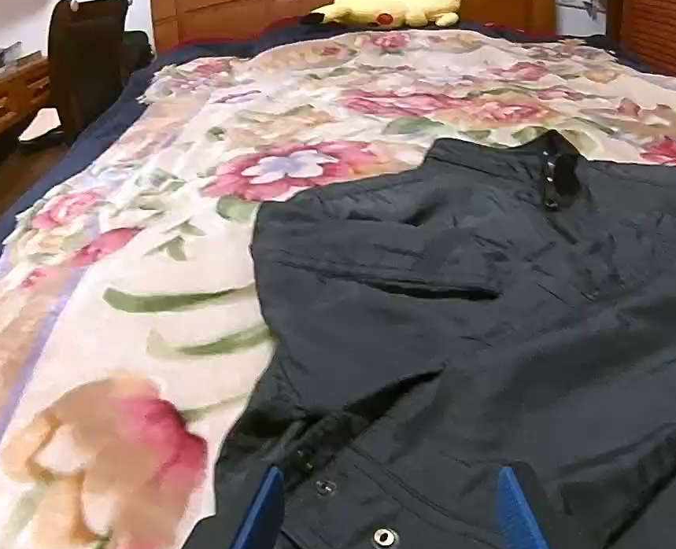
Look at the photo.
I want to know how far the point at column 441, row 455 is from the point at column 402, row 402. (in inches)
1.3 inches
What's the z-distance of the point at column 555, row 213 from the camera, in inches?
16.1 inches
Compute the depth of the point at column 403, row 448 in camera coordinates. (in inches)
7.9 inches
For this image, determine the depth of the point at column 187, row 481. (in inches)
9.0 inches
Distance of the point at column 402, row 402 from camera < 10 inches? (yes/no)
yes
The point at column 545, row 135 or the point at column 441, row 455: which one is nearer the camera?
the point at column 441, row 455
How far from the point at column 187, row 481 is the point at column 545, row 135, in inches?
20.0 inches
